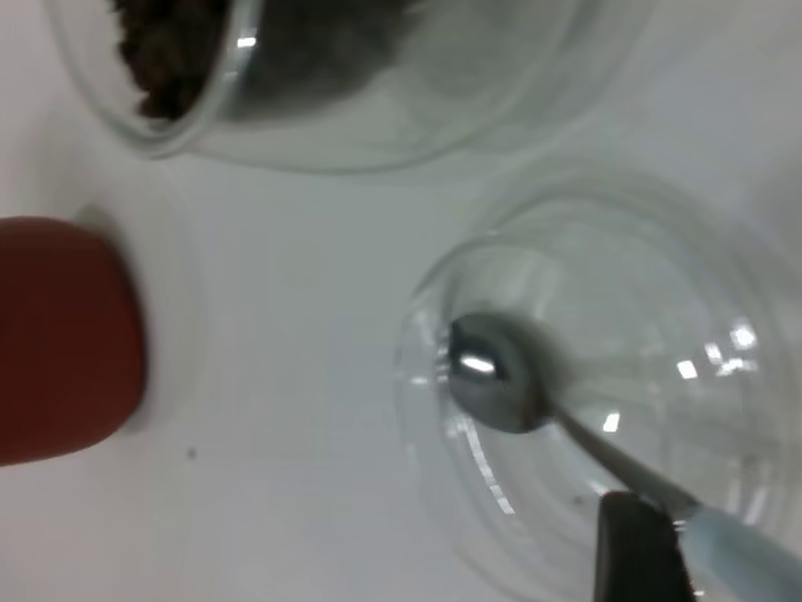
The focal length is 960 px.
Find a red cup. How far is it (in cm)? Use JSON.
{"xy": [48, 369], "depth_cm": 33.7}
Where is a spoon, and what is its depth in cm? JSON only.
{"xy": [503, 372], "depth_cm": 21.2}
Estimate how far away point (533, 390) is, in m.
0.209
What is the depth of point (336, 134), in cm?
25.8
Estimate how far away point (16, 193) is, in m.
0.451
